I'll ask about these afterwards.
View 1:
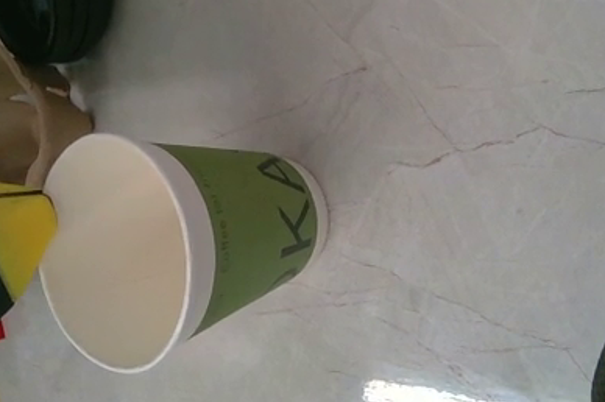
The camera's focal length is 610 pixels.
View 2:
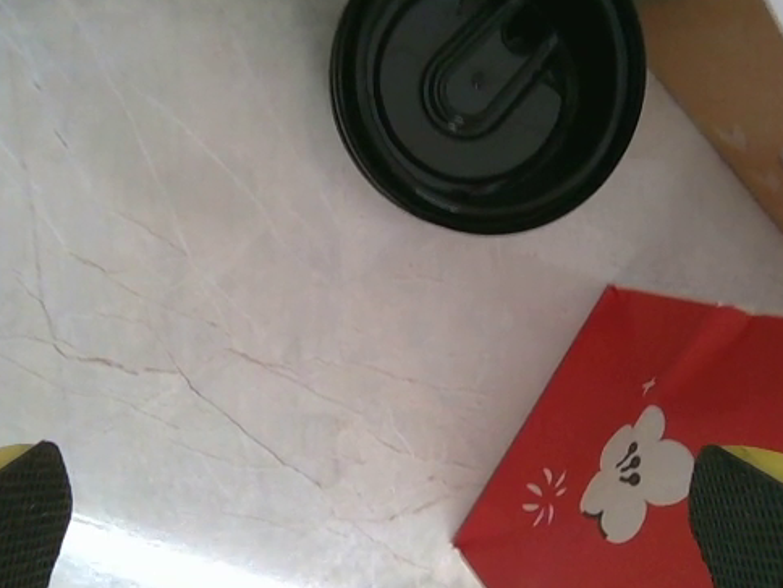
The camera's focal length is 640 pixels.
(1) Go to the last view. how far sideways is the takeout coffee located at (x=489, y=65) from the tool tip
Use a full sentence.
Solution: To line the gripper up with the takeout coffee located at (x=489, y=65), it needs to move 3.4 cm to the right.
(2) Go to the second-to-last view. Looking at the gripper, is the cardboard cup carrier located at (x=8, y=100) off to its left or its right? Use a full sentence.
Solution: For alignment with the cardboard cup carrier located at (x=8, y=100), the direction of travel is left.
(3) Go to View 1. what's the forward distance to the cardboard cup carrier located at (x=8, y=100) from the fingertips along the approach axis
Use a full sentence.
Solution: Only counting the approach direction, the cardboard cup carrier located at (x=8, y=100) is forward of the fingertip plane by 33.1 cm.
